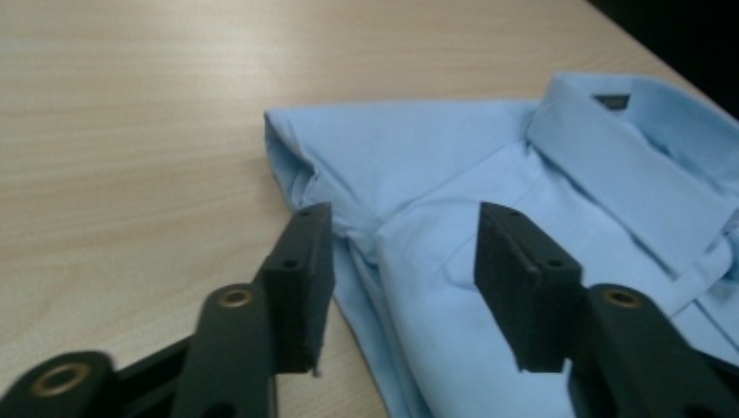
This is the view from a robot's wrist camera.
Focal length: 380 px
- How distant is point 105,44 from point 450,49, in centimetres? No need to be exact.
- 25 cm or so.
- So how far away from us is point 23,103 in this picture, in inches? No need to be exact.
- 6 in or so.
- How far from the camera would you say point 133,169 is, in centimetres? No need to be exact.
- Around 16 cm.
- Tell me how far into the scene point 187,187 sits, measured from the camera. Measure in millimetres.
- 160 mm or so.
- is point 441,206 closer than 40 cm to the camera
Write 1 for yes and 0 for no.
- 1
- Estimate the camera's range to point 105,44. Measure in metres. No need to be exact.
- 0.19 m.
